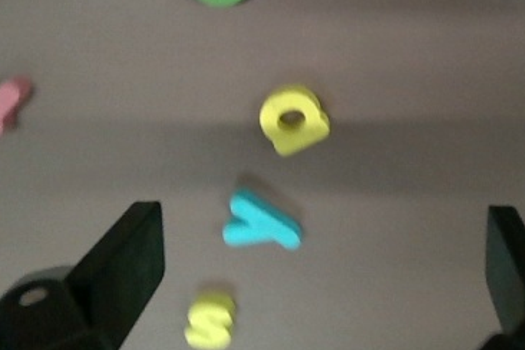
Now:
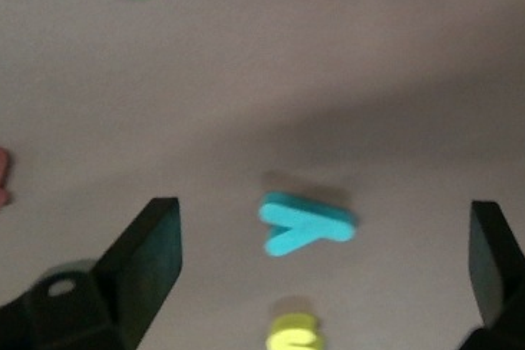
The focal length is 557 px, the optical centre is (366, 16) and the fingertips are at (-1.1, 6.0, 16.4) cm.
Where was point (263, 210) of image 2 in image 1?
[231, 200]
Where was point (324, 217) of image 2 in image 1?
[279, 222]
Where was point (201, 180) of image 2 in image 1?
[190, 160]
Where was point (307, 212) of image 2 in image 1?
[267, 214]
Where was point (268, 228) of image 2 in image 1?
[230, 218]
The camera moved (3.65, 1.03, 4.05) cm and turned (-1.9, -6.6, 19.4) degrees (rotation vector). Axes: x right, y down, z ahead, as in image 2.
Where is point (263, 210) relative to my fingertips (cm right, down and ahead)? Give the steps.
Same point in image 1: (231, 200)
Lens distortion: small
With the camera's turn undone = (231, 200) rotated by (1.9, 6.6, -19.4) degrees = (361, 200)
Shift in x = 361 − 263 = 98 px
Pixels from centre = 361 − 366 = -5 px
Depth = (focal length × move right − pixels from centre × move ahead) / shift = (557 × 3.65 − (-5) × 4.05) / 98 = (2033.05 − (-20.25)) / 98 = 2053.3 / 98 = 21.0 cm
Right of the camera = (x − centre x) × depth / focal length = (263 − 366) × 21.0 / 557 = -3.9 cm
Down from the camera = (y − centre y) × depth / focal length = (210 − 16) × 21.0 / 557 = 7.3 cm
From the fingertips = (right, down, depth) − fingertips = (-3.9, 7.3, 21.0) − (-1.1, 6.0, 16.4) = (-2.8, 1.3, 4.6) cm
Is that point where the fingertips would close? no
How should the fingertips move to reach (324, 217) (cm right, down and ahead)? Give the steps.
Same point in image 1: (279, 222)
Lens distortion: small
With the camera's turn undone = (279, 222) rotated by (1.9, 6.6, -19.4) degrees = (412, 207)
Shift in x = 412 − 324 = 88 px
Pixels from centre = 412 − 366 = 46 px
Depth = (focal length × move right − pixels from centre × move ahead) / shift = (557 × 3.65 − 46 × 4.05) / 88 = (2033.05 − 186.3) / 88 = 1846.75 / 88 = 21.0 cm
Right of the camera = (x − centre x) × depth / focal length = (324 − 366) × 21.0 / 557 = -1.6 cm
Down from the camera = (y − centre y) × depth / focal length = (217 − 16) × 21.0 / 557 = 7.6 cm
From the fingertips = (right, down, depth) − fingertips = (-1.6, 7.6, 21.0) − (-1.1, 6.0, 16.4) = (-0.5, 1.6, 4.6) cm
Is that point where the fingertips would close? no
